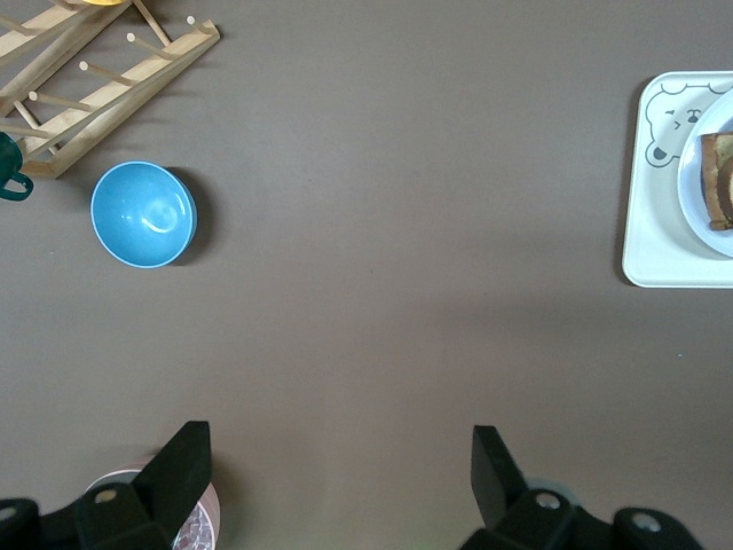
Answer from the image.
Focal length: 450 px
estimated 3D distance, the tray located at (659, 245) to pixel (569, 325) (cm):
15.4
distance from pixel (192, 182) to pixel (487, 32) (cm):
42.3
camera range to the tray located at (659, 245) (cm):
57.8
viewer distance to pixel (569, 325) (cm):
60.2
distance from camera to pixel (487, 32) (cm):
54.3
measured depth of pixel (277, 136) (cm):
57.8
